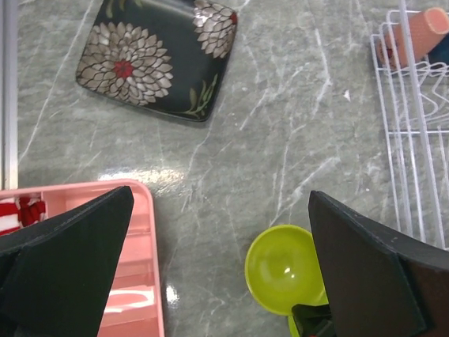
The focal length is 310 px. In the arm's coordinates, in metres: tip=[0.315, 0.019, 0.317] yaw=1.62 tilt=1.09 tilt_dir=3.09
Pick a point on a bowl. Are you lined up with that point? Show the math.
Bowl: pixel (284, 268)
Where the gripper would land if lowered vertically: (187, 212)
Gap right in the image ~ 0.136 m
Gap up in the image ~ -0.076 m
Image right, in the arm's axes = (cos(yaw), sin(yaw)) = (cos(1.62), sin(1.62)) = (-0.049, 0.999)
Image up, in the arm's axes = (-sin(yaw), cos(yaw)) = (-0.999, -0.049)
Move = gap right * image right + gap up * image up = 0.136 * (-0.049, 0.999) + (-0.076) * (-0.999, -0.049) = (0.069, 0.140) m
New position = tip + move = (0.315, 0.019) + (0.069, 0.140) = (0.384, 0.159) m
Length of the move = sqrt(0.069**2 + 0.140**2) = 0.156 m
Lined up (within 0.02 m)? 0.156 >= 0.02, so no
